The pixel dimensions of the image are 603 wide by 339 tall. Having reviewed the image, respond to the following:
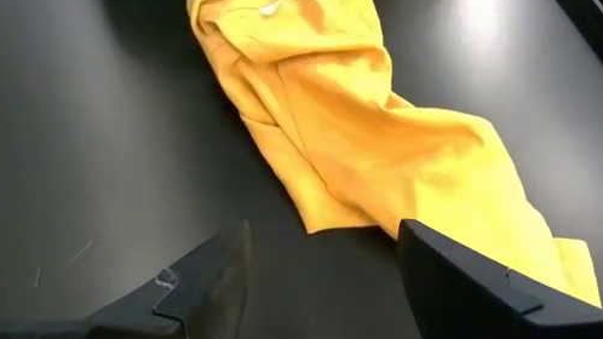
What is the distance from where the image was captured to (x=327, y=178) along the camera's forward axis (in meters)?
0.26

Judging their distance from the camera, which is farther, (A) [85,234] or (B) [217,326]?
(A) [85,234]

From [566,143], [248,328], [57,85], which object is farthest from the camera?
[566,143]

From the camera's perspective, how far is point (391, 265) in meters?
0.27

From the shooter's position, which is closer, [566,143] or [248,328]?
[248,328]

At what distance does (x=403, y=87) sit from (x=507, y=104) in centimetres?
9.8

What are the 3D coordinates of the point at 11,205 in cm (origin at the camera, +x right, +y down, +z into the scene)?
(-18.0, 2.2, 24.0)

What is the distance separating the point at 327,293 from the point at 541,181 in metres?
0.21

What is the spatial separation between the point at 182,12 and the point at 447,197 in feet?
0.82

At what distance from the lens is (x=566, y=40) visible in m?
0.40

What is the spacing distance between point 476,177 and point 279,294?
149mm

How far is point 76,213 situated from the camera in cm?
24.5

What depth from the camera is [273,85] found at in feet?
0.88

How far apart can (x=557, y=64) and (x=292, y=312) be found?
346mm

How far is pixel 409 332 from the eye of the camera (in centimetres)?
25.8

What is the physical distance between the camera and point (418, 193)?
0.25 metres

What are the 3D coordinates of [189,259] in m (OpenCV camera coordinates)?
(-0.023, 0.018, 0.080)

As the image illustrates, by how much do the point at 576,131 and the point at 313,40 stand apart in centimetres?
26.1

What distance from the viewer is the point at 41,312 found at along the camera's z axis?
0.734ft

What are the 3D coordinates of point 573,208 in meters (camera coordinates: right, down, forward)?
(0.222, 0.032, 0.323)

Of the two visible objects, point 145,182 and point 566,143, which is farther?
point 566,143

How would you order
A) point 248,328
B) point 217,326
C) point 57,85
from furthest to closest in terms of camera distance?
1. point 57,85
2. point 248,328
3. point 217,326

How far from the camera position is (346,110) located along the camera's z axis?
0.26m
